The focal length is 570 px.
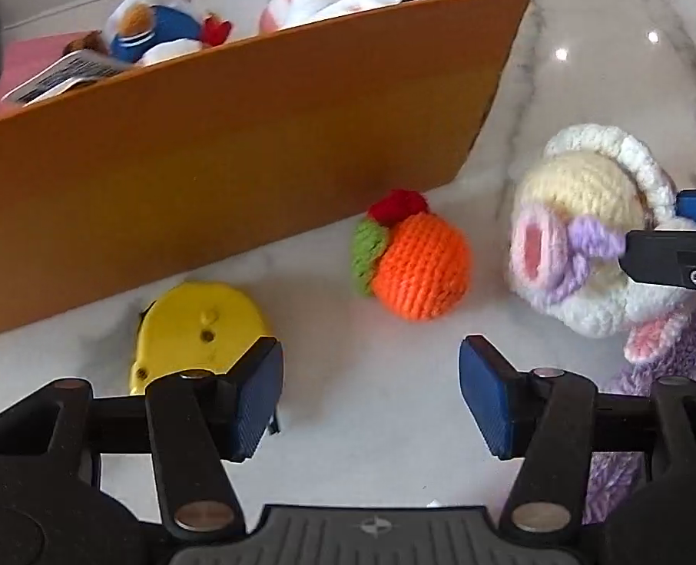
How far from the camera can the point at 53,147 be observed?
15.0 cm

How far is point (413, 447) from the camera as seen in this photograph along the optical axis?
0.732ft

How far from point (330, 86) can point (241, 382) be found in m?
0.11

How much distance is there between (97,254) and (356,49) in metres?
0.12

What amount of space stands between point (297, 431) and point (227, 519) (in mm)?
160

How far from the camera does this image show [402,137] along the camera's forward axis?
0.736 feet

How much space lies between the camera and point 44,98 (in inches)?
5.36

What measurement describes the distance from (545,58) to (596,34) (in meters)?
0.06

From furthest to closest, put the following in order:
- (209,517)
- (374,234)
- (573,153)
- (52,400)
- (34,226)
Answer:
1. (374,234)
2. (573,153)
3. (34,226)
4. (52,400)
5. (209,517)

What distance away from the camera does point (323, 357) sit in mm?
236

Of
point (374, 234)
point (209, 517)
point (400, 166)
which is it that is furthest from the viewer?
point (400, 166)

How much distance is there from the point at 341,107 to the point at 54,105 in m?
0.10

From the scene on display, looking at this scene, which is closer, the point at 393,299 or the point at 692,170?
the point at 393,299

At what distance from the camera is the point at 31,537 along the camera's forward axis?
0.181 ft

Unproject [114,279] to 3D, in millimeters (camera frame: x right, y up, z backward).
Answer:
(-97, 0, -226)

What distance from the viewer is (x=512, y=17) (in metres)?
0.18

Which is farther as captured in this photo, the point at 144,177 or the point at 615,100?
the point at 615,100

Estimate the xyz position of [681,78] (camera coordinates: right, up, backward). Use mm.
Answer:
(237, 140, -341)

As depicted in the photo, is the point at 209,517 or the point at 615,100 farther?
the point at 615,100

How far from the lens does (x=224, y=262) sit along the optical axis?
251 millimetres

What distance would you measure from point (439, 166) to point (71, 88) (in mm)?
169

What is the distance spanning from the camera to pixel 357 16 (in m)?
0.16

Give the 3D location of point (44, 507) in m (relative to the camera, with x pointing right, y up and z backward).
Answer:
(-0.038, -0.029, -0.061)
